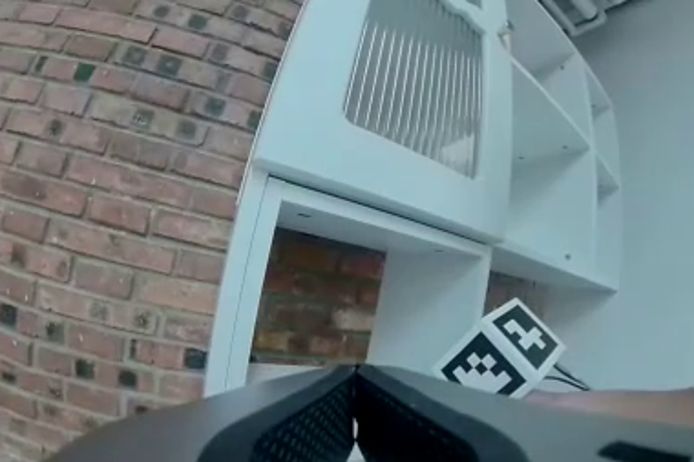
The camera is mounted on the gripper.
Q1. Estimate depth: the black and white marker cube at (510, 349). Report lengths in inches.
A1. 6.9 inches

